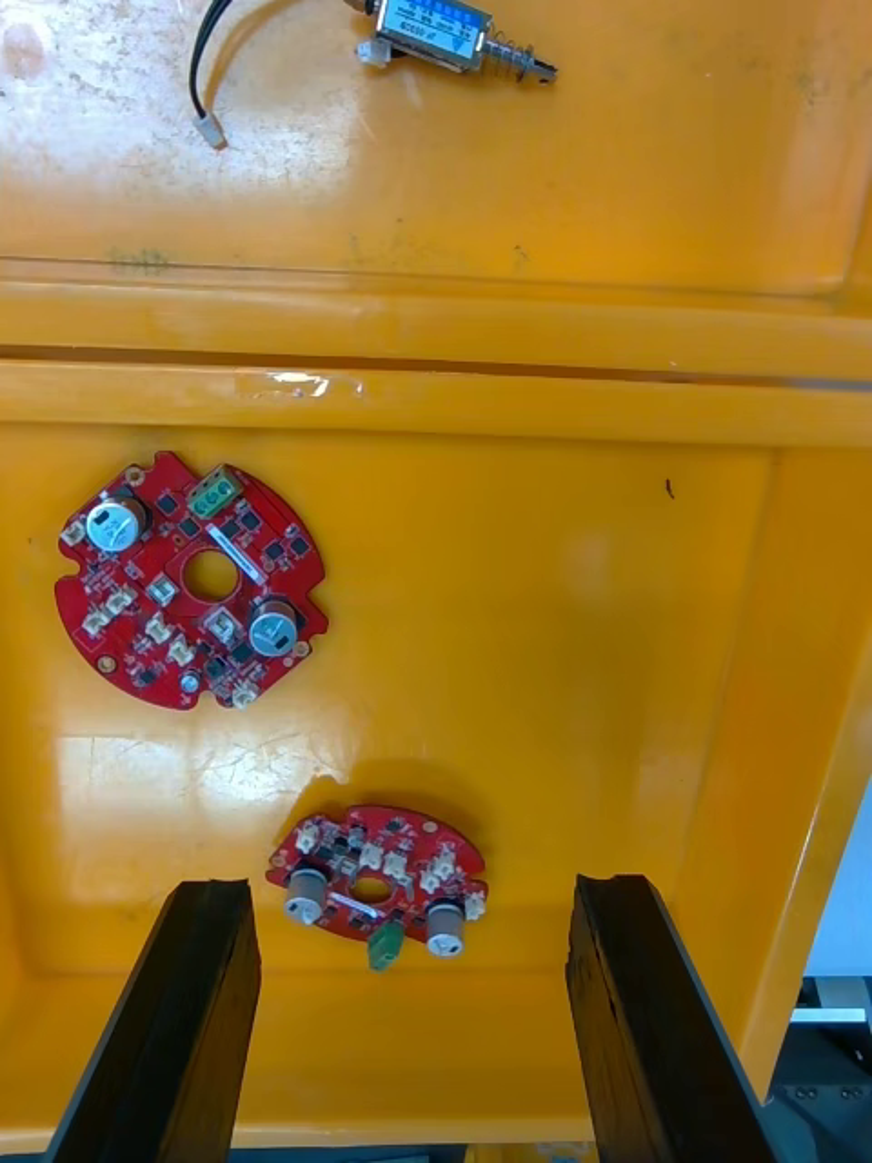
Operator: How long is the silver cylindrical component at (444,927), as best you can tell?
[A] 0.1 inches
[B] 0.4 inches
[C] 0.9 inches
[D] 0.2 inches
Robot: C
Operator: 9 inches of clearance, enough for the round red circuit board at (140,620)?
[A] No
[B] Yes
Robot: B
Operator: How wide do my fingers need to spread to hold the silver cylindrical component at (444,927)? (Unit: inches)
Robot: 0.6 inches
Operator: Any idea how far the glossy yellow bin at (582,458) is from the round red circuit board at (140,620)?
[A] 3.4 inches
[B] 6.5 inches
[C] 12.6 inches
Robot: B
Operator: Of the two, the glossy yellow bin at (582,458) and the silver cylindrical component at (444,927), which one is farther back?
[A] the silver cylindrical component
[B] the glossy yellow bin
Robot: A
